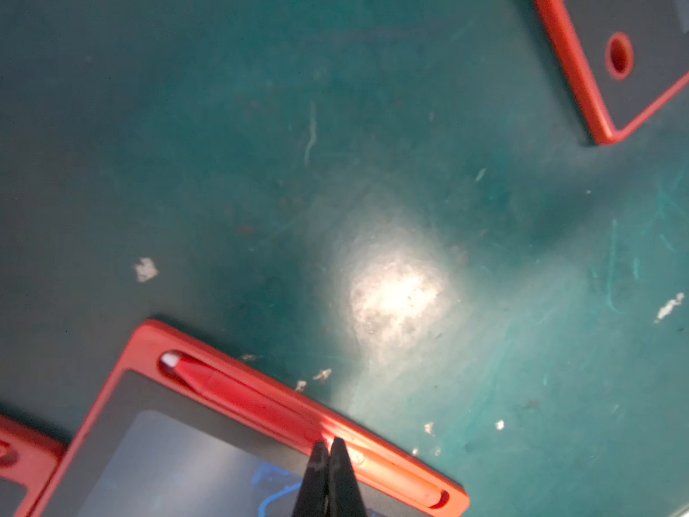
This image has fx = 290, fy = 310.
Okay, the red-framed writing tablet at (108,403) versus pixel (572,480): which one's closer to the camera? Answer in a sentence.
That's the red-framed writing tablet at (108,403).
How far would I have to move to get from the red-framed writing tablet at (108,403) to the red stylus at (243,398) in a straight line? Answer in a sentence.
They're about 4.0 centimeters apart.
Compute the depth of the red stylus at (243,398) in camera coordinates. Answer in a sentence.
I'd estimate 9.0 centimeters.
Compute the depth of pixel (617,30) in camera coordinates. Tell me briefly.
Approximately 8.9 centimeters.
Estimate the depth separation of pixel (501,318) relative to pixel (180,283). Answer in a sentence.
That's about 2.4 centimeters.
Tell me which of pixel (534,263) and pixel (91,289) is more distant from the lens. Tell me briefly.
Pixel (534,263), I'd say.
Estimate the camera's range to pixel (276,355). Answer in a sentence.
I'd say 9.3 centimeters.
